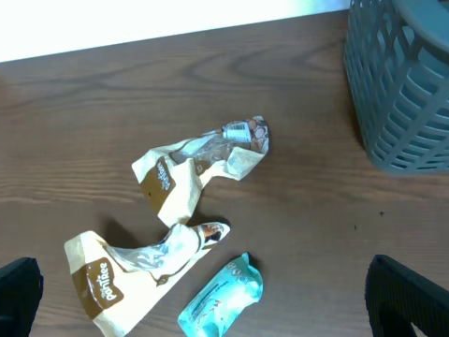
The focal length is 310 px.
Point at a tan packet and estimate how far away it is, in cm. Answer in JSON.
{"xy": [177, 168], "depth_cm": 42.7}
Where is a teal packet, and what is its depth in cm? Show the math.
Pixel: (233, 290)
Edges: (207, 284), (237, 316)
Apparent size = sqrt((237 - 207)**2 + (316 - 284)**2) = 44 px
Actual size ~ 5.2 cm
Depth = focal length * actual size / apparent size = 310 * 5.2 / 44 = 36.6 cm
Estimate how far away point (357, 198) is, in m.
0.41
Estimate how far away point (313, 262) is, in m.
0.39
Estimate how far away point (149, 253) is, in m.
0.40
